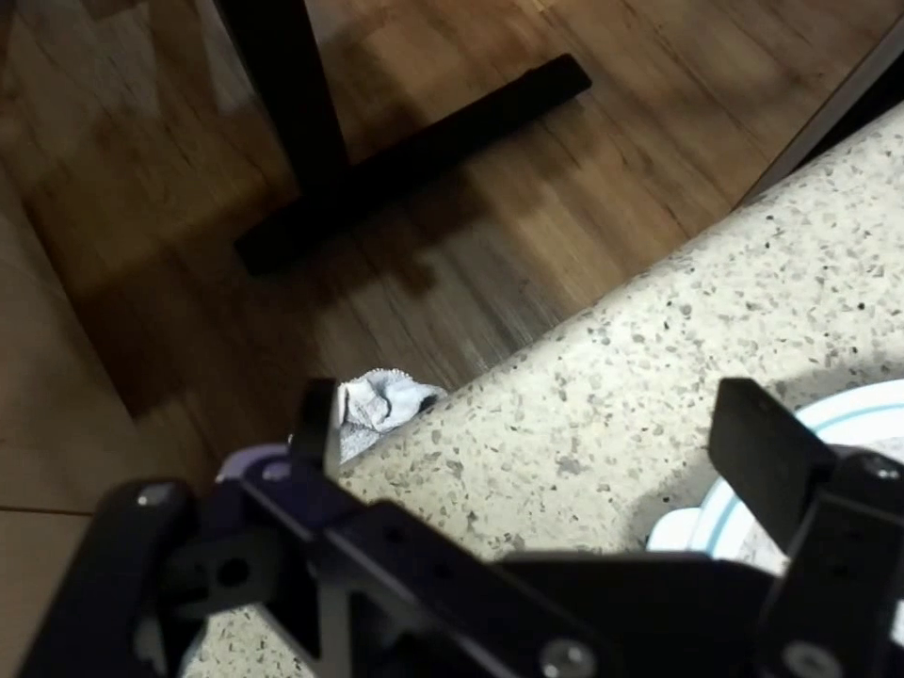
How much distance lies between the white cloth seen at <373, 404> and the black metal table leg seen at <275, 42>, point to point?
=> 53.5 centimeters
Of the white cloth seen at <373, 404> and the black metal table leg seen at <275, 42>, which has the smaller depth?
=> the white cloth
